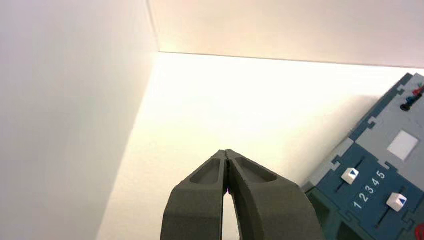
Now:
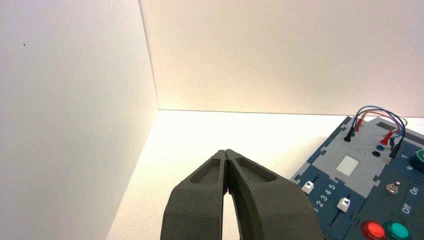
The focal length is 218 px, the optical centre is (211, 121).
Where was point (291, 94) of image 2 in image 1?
[330, 38]
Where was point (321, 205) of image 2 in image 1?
[366, 200]
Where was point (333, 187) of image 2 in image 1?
[382, 176]
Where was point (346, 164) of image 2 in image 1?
[401, 143]
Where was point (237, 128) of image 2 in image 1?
[256, 81]
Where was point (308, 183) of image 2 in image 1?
[350, 169]
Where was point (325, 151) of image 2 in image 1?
[374, 123]
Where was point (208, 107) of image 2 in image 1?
[220, 50]
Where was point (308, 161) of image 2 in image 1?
[350, 137]
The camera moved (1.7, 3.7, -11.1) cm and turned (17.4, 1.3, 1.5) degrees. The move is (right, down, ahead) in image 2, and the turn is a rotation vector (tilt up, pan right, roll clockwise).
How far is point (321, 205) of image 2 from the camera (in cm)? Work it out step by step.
In image 1: (366, 200)
Lens distortion: small
With the camera's turn undone = (366, 200) rotated by (-17.4, -1.3, -1.5) degrees = (388, 280)
Parallax in y = 280 - 205 = 75 px
Pixels from centre = 280 - 121 = 159 px
Depth = (focal length * move down - pixels from centre * move ahead) / parallax = (218 * 3.7 - 159 * (-11.1)) / 75 = (806.6 - (-1764.9)) / 75 = 2571.5 / 75 = 34.3 cm
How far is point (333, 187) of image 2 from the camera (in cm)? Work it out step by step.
In image 1: (382, 176)
Lens distortion: small
With the camera's turn undone = (382, 176) rotated by (-17.4, -1.3, -1.5) degrees = (398, 248)
Parallax in x = 398 - 333 = 65 px
Pixels from centre = 398 - 211 = 187 px
Depth = (focal length * move right - pixels from centre * move ahead) / parallax = (218 * 1.7 - 187 * (-11.1)) / 65 = (370.6 - (-2075.7)) / 65 = 2446.3 / 65 = 37.6 cm
